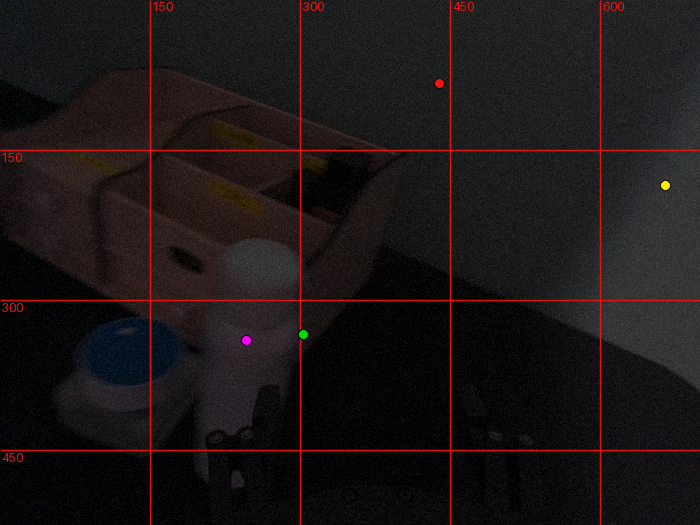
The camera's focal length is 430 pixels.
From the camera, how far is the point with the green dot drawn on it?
It's about 0.322 m away.
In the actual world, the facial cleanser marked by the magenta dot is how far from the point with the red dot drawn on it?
~0.357 m
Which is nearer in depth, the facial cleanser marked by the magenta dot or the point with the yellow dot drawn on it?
The facial cleanser marked by the magenta dot, I think.
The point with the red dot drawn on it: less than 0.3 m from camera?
No
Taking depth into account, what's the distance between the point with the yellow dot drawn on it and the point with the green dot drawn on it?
Roughly 0.355 m.
